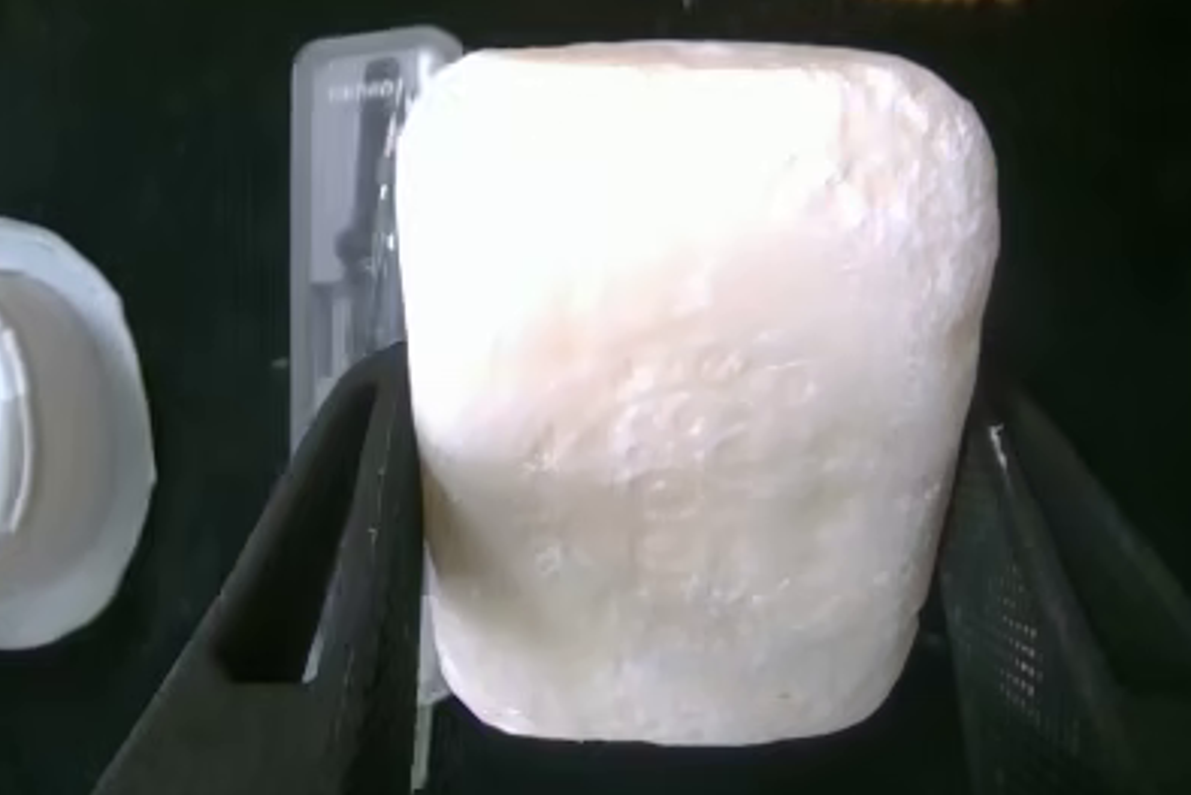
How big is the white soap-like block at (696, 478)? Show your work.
Real size ≈ 8.7 cm
Edge pixels: (696, 46), (696, 742)
Apparent size = 742 - 46 = 696 px
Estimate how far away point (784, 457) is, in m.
0.109
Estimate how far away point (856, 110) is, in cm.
9.6
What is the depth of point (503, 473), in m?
0.112
